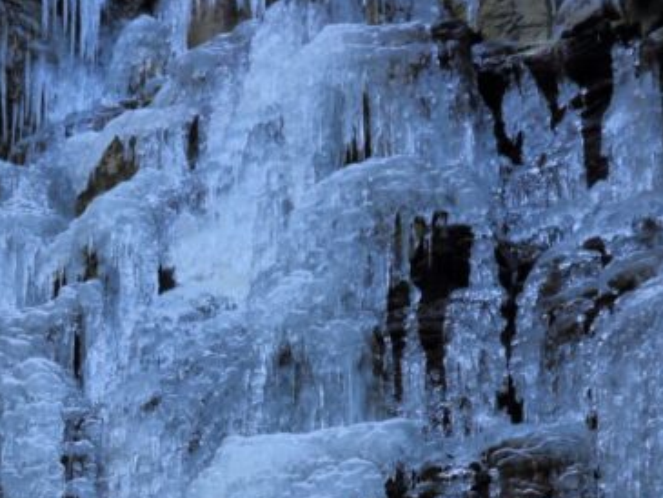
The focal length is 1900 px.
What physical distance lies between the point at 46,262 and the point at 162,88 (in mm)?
2463

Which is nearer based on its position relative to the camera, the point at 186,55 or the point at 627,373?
the point at 627,373

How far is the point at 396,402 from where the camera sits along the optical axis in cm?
1118

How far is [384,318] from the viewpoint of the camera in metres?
11.5

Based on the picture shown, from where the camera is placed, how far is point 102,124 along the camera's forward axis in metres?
16.5

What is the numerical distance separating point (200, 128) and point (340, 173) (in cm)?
247

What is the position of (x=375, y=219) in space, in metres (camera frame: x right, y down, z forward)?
(0.27, -0.19, 12.07)

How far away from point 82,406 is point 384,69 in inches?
129

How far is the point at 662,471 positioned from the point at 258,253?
4.46m

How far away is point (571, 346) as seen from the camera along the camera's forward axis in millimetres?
10554

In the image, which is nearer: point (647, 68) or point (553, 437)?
point (553, 437)

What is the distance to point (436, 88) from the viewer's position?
13379 millimetres

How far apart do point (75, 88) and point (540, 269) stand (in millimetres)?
7815

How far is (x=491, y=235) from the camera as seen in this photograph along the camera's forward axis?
468 inches

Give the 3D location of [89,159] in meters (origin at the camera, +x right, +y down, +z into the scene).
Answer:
(-1.93, -0.72, 15.17)

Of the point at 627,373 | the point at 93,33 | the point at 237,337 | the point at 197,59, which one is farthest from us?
the point at 93,33

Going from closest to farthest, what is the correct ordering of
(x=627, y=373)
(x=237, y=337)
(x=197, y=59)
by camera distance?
(x=627, y=373)
(x=237, y=337)
(x=197, y=59)

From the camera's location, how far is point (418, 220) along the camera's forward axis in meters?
12.0

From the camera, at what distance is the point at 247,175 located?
44.6 ft

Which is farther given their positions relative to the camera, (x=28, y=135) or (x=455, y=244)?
(x=28, y=135)

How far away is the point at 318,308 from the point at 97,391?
178 centimetres

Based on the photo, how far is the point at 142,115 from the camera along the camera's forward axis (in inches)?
593

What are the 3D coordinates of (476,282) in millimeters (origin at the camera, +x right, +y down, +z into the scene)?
(871, 201, 11699)
